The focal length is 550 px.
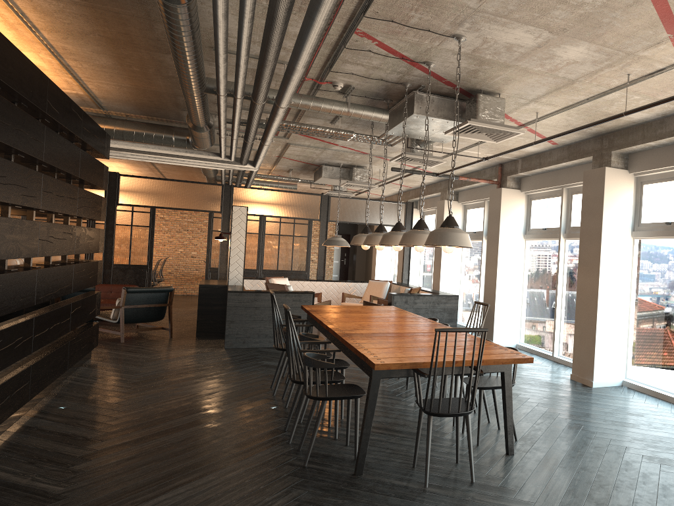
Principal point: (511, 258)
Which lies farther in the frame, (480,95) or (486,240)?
(486,240)

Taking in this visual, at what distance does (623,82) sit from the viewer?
482 centimetres

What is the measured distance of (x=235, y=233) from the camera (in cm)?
886

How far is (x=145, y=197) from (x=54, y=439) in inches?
325

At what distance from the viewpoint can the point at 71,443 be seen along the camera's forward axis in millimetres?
3915

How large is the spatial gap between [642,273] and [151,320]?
7.28 metres

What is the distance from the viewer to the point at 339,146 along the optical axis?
855cm

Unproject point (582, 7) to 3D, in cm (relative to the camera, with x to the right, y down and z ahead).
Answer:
(45, -158, 346)

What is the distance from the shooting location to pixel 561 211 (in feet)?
27.2

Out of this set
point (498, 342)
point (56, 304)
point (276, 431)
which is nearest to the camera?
point (276, 431)

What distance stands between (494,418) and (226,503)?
2.47 m

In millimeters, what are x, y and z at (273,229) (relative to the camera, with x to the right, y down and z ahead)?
(-5582, -680, 12881)

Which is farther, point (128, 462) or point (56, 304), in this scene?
point (56, 304)

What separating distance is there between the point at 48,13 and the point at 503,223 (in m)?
6.18

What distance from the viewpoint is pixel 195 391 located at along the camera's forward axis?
5.48 metres

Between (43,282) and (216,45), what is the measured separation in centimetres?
282

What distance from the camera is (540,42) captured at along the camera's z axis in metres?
4.05

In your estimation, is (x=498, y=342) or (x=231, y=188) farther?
(x=231, y=188)

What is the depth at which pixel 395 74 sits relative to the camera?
494cm

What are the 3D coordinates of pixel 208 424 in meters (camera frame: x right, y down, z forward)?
(-2.48, 1.36, 4.49)

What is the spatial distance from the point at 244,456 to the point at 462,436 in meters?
1.63

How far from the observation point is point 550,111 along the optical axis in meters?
5.90

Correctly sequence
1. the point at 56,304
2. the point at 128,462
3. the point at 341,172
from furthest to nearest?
the point at 341,172
the point at 56,304
the point at 128,462
